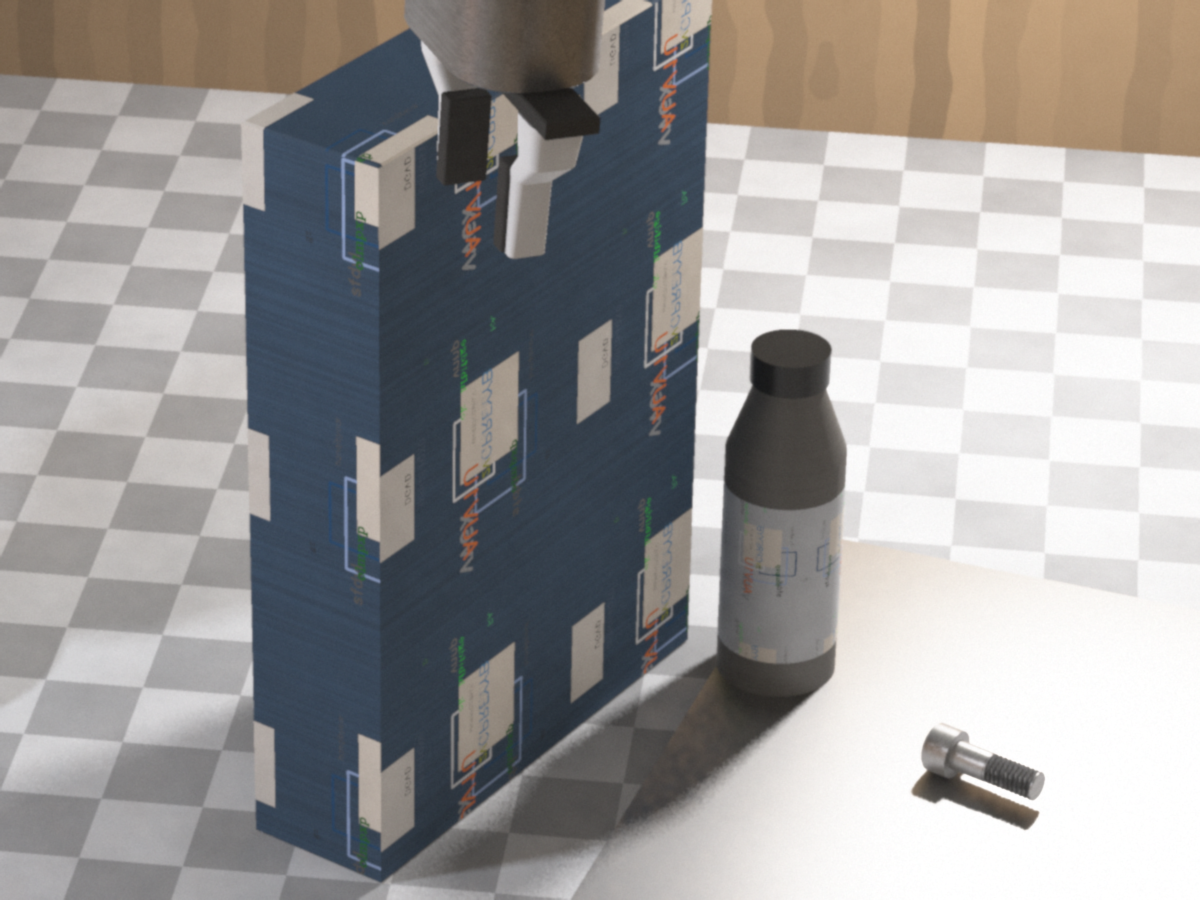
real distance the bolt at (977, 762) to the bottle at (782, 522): 0.1 m
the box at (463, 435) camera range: 1.5 m
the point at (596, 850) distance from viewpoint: 1.6 m
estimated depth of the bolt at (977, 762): 1.6 m
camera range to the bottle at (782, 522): 1.6 m
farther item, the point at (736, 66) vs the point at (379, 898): the point at (736, 66)
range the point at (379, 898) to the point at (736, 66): 0.6 m
